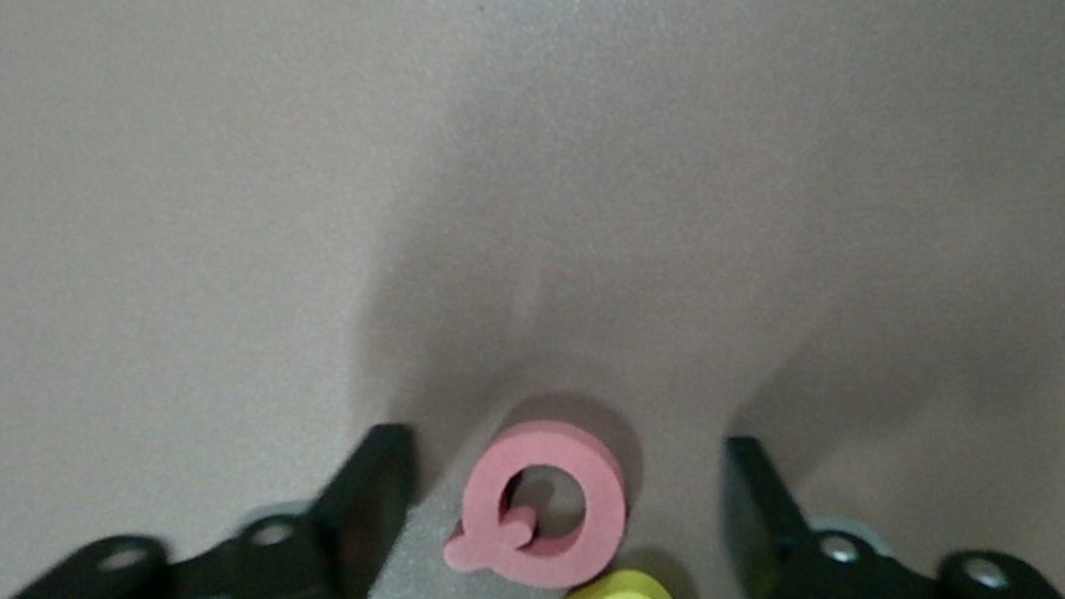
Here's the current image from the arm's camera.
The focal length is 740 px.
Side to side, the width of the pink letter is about 3.2 centimetres.
